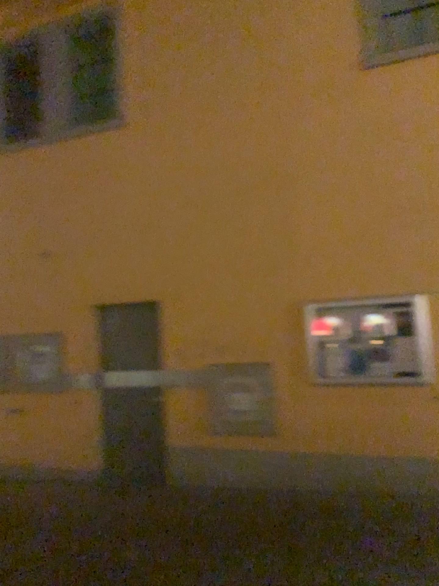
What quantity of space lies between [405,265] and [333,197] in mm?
943

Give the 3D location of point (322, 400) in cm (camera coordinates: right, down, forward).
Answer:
(100, 110, 477)

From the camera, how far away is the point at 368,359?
4.63 m

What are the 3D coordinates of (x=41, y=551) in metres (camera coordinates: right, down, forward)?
(-1.38, 2.06, 3.86)

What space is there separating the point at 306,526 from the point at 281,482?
3.04 ft

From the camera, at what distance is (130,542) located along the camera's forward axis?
3928 mm

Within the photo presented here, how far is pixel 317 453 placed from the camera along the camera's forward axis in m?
4.77

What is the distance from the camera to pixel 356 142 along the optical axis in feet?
15.8

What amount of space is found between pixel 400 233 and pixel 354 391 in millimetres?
1536

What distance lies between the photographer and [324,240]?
4.85 metres

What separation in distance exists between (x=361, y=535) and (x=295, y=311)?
6.69 ft

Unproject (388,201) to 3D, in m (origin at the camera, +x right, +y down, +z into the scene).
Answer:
(1.60, -0.80, 4.66)

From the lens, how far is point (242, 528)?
4012 millimetres

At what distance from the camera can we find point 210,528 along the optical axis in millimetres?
4070

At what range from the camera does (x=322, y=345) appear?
4.78 meters

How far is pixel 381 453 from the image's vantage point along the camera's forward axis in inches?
178
